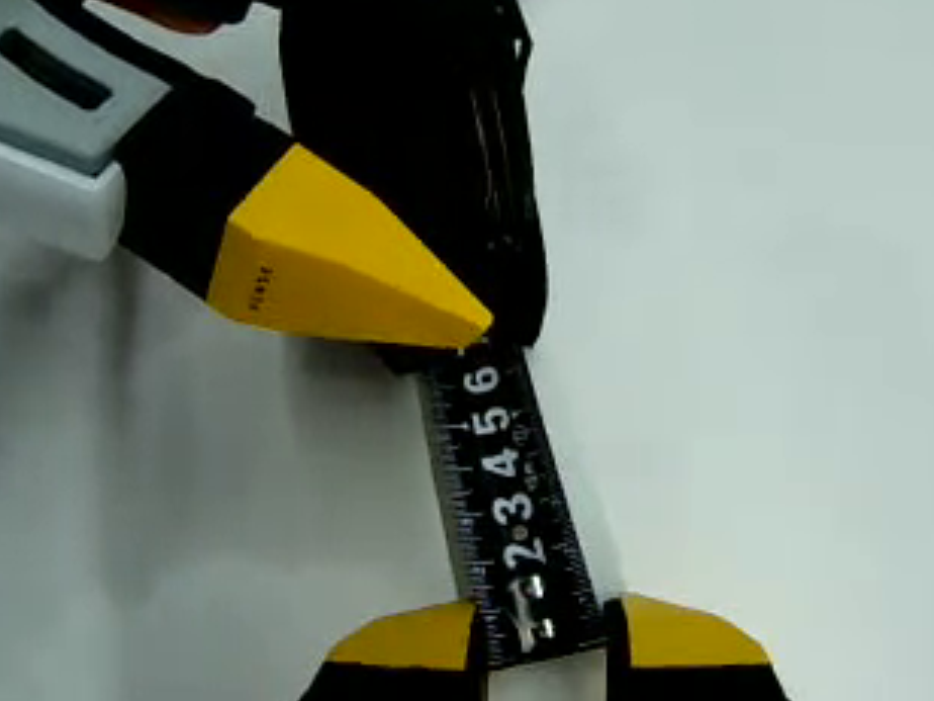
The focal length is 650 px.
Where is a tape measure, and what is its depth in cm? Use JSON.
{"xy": [504, 511], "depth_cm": 11.3}
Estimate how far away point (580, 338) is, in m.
0.154
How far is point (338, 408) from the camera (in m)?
0.147
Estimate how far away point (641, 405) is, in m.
0.145
